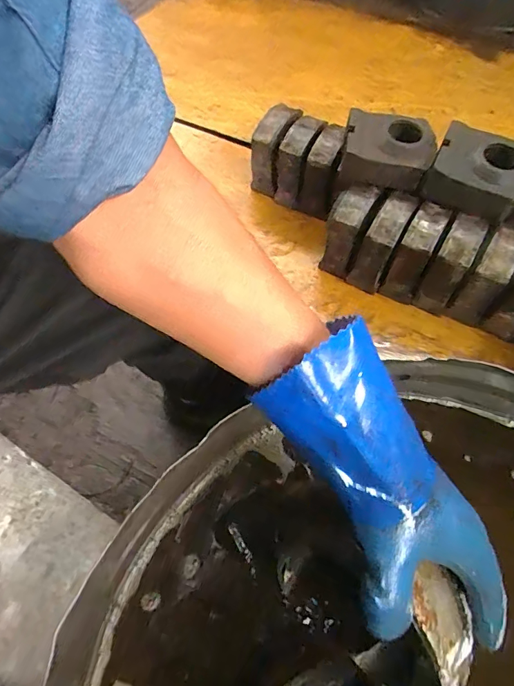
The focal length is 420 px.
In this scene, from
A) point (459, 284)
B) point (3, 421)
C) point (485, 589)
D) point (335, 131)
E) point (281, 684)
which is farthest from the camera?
point (335, 131)

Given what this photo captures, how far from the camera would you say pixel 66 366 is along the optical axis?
1.269 ft

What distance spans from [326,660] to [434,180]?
2.670 feet

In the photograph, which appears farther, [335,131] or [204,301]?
[335,131]

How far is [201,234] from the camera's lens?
0.761 ft

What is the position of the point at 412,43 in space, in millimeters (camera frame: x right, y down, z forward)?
(579, -1114, 1545)

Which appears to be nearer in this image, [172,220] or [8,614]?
[172,220]

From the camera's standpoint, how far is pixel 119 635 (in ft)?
1.156

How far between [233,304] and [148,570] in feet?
0.930

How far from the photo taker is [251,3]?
5.974ft

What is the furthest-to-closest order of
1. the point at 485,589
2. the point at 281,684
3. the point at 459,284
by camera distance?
the point at 459,284
the point at 281,684
the point at 485,589

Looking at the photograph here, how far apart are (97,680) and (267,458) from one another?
0.228m

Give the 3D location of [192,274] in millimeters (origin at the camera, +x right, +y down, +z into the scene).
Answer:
(-36, -38, 233)

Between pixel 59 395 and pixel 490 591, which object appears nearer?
pixel 490 591

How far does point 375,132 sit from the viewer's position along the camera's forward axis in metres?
0.874

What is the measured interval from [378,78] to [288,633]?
5.401ft

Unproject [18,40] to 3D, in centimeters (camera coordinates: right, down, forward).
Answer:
(-9.1, -11.5, 15.8)

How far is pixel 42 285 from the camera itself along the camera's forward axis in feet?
1.033

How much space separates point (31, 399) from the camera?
2.628ft

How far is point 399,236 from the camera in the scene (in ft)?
2.725

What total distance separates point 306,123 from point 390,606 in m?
1.030

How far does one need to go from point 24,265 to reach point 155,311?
0.134 metres

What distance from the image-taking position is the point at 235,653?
1.136ft
